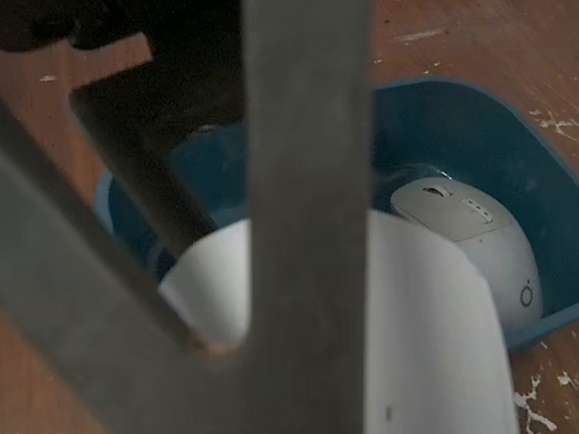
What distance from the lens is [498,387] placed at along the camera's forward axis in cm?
7.3

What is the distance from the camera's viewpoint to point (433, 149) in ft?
1.110

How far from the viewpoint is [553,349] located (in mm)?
297

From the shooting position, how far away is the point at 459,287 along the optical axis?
7.7cm

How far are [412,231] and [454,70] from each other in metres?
0.421

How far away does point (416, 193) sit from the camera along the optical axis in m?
0.309

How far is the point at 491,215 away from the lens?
285 millimetres

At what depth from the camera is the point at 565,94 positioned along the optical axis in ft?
1.516

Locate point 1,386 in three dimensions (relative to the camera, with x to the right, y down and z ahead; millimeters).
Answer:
(-135, 75, 253)

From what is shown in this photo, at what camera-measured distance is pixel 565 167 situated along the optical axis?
0.935ft

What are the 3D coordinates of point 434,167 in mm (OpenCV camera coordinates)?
(95, -29, 345)

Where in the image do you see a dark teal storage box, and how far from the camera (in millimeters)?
[501,145], 317 millimeters
